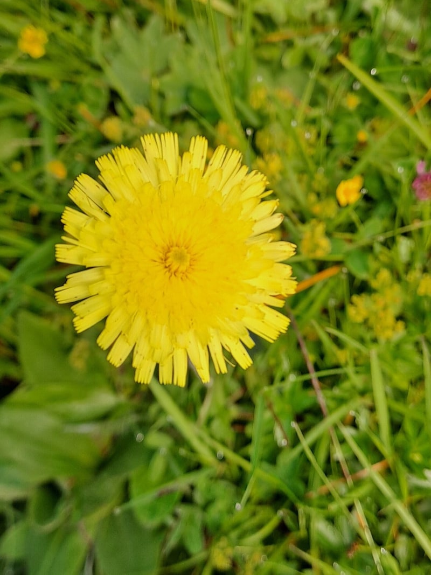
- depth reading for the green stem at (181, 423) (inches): 4.1
